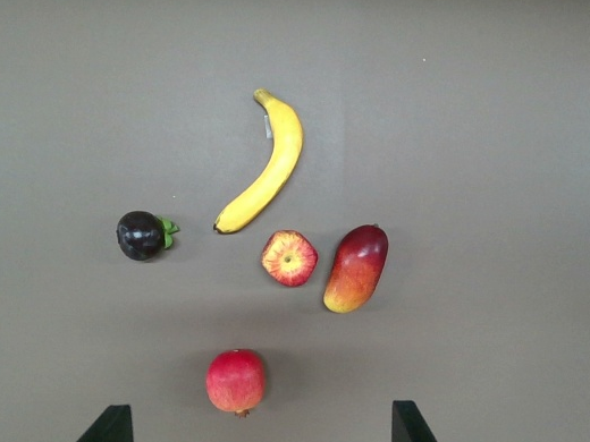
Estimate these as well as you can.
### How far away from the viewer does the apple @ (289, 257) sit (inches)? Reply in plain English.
Looks like 21.2 inches.

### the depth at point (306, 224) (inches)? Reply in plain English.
Point (306, 224) sits about 23.4 inches away.

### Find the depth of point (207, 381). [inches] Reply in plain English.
About 21.7 inches from the camera.

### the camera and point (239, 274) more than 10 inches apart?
Yes

